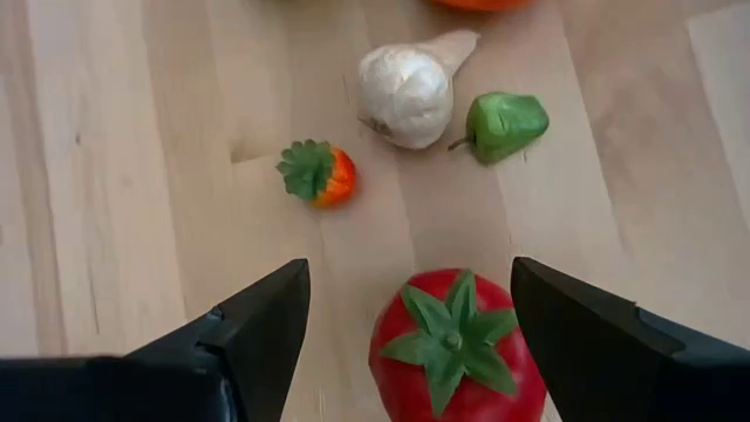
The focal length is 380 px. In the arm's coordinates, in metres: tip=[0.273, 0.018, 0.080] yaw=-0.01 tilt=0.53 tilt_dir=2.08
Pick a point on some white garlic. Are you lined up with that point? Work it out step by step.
White garlic: pixel (404, 87)
Going straight down, the gripper lands at: (434, 269)
Offset right in the image: about -0.011 m
Offset up in the image: about 0.073 m
Image right, in the arm's axes = (cos(yaw), sin(yaw)) = (cos(-0.01), sin(-0.01)) = (1.000, -0.010)
Image up, in the arm's axes = (-sin(yaw), cos(yaw)) = (0.010, 1.000)
Move = offset right * image right + offset up * image up = -0.011 * (1.000, -0.010) + 0.073 * (0.010, 1.000) = (-0.010, 0.073) m
Goal = tip + move = (0.273, 0.018) + (-0.010, 0.073) = (0.263, 0.091) m
Length of the move = sqrt((-0.010)^2 + 0.073^2) = 0.074 m
Lined up (within 0.02 m)? 0.074 >= 0.02, so no
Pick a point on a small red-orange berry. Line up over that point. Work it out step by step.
Small red-orange berry: pixel (319, 171)
Going straight down, the gripper lands at: (434, 269)
Offset right in the image: about -0.053 m
Offset up in the image: about 0.043 m
Image right, in the arm's axes = (cos(yaw), sin(yaw)) = (cos(-0.01), sin(-0.01)) = (1.000, -0.010)
Image up, in the arm's axes = (-sin(yaw), cos(yaw)) = (0.010, 1.000)
Move = offset right * image right + offset up * image up = -0.053 * (1.000, -0.010) + 0.043 * (0.010, 1.000) = (-0.053, 0.044) m
Goal = tip + move = (0.273, 0.018) + (-0.053, 0.044) = (0.220, 0.062) m
Length of the move = sqrt((-0.053)^2 + 0.044^2) = 0.069 m
Lined up before moving (within 0.02 m)? 0.069 >= 0.02, so no
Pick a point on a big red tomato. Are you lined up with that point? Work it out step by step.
Big red tomato: pixel (457, 345)
Going straight down, the gripper lands at: (434, 269)
Offset right in the image: about 0.010 m
Offset up in the image: about -0.023 m
Image right, in the arm's axes = (cos(yaw), sin(yaw)) = (cos(-0.01), sin(-0.01)) = (1.000, -0.010)
Image up, in the arm's axes = (-sin(yaw), cos(yaw)) = (0.010, 1.000)
Move = offset right * image right + offset up * image up = 0.010 * (1.000, -0.010) + (-0.023) * (0.010, 1.000) = (0.010, -0.023) m
Goal = tip + move = (0.273, 0.018) + (0.010, -0.023) = (0.283, -0.005) m
Length of the move = sqrt(0.010^2 + (-0.023)^2) = 0.025 m
Lined up (within 0.02 m)? 0.025 >= 0.02, so no
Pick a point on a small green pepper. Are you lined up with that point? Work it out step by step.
Small green pepper: pixel (504, 122)
Going straight down, the gripper lands at: (434, 269)
Offset right in the image: about 0.028 m
Offset up in the image: about 0.061 m
Image right, in the arm's axes = (cos(yaw), sin(yaw)) = (cos(-0.01), sin(-0.01)) = (1.000, -0.010)
Image up, in the arm's axes = (-sin(yaw), cos(yaw)) = (0.010, 1.000)
Move = offset right * image right + offset up * image up = 0.028 * (1.000, -0.010) + 0.061 * (0.010, 1.000) = (0.029, 0.061) m
Goal = tip + move = (0.273, 0.018) + (0.029, 0.061) = (0.302, 0.079) m
Length of the move = sqrt(0.029^2 + 0.061^2) = 0.068 m
Lined up (within 0.02 m)? 0.068 >= 0.02, so no
